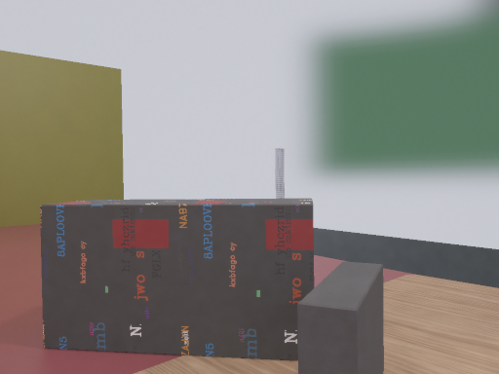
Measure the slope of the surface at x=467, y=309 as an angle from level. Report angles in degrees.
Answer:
0
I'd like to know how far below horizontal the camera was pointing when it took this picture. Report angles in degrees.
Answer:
1
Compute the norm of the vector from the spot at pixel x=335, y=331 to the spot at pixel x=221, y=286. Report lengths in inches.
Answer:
4.7
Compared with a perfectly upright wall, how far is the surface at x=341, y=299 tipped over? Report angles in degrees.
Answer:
90
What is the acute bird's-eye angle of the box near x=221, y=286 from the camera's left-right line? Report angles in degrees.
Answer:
8
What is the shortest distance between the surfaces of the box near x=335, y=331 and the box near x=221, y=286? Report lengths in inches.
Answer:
0.7
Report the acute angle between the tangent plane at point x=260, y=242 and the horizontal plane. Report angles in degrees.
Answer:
90
